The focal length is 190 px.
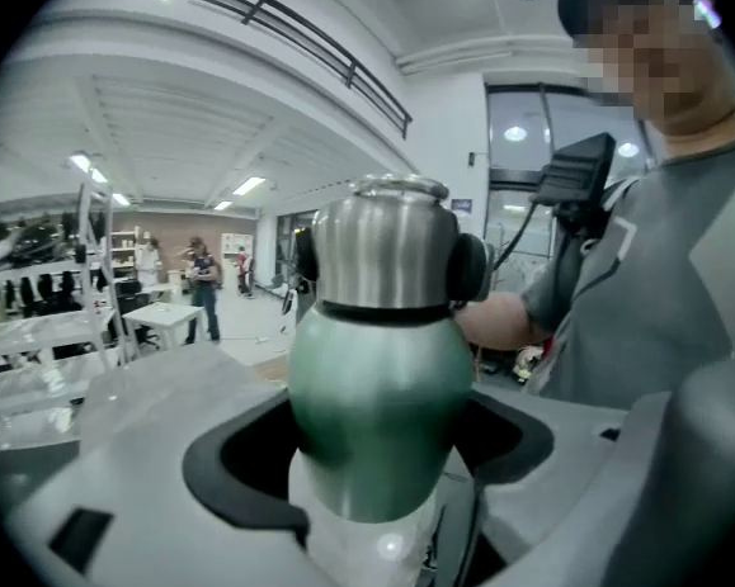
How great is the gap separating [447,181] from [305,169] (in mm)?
2303

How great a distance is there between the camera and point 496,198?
2.27 meters

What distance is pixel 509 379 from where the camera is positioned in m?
1.94

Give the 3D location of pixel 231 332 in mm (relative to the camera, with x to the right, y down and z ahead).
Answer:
(-2464, 708, 3041)

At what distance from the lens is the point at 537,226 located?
193.8cm

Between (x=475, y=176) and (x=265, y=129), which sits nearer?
(x=265, y=129)

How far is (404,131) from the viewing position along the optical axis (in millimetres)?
2488

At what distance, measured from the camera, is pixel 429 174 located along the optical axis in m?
2.50

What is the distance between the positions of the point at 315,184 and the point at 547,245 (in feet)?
13.68

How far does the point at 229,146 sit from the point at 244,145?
0.24 m

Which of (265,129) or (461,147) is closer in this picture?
(265,129)

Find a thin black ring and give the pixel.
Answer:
(382, 315)

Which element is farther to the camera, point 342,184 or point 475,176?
point 342,184

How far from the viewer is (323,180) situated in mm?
3381

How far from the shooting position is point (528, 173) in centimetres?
185.1

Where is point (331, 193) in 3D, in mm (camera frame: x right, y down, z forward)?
(-749, -2094, 3714)

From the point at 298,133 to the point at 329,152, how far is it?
552mm

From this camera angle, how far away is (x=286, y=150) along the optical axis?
7.144 feet
